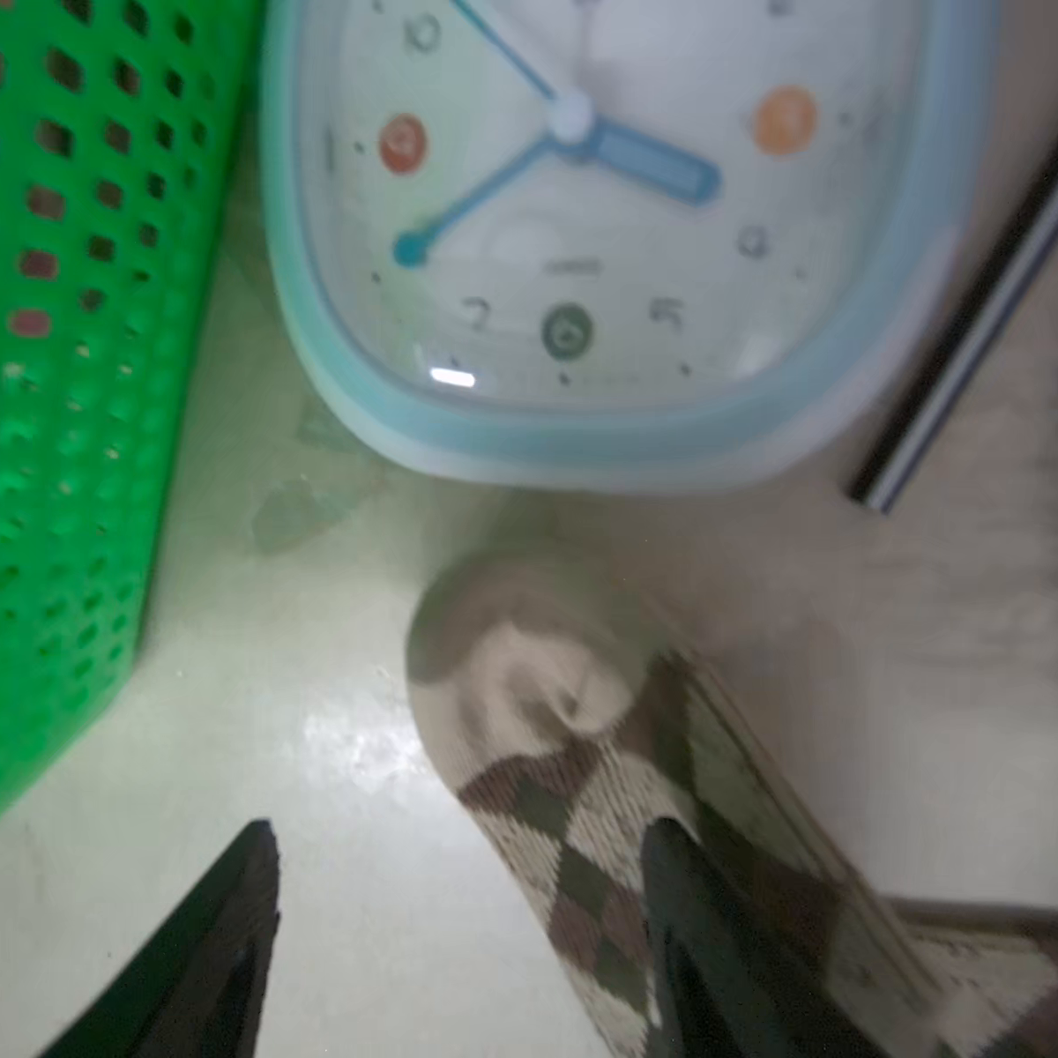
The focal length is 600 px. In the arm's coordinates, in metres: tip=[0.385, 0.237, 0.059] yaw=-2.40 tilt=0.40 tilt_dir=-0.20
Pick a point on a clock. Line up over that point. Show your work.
Clock: at (614, 218)
Going straight down, the gripper lands at: (503, 749)
Gap right in the image ≈ 0.020 m
Gap up in the image ≈ 0.093 m
Image right, in the arm's axes = (cos(yaw), sin(yaw)) = (cos(-2.40), sin(-2.40)) = (-0.737, -0.675)
Image up, in the arm's axes = (-sin(yaw), cos(yaw)) = (0.675, -0.737)
Move = gap right × image right + gap up × image up = 0.020 × (-0.737, -0.675) + 0.093 × (0.675, -0.737) = (0.048, -0.082) m
Target = tip + move = (0.385, 0.237) + (0.048, -0.082) = (0.433, 0.155) m
Length of the move = √(0.048² + (-0.082)²) = 0.095 m
Already lined up (within 0.02 m)? 0.095 ≥ 0.02, so no
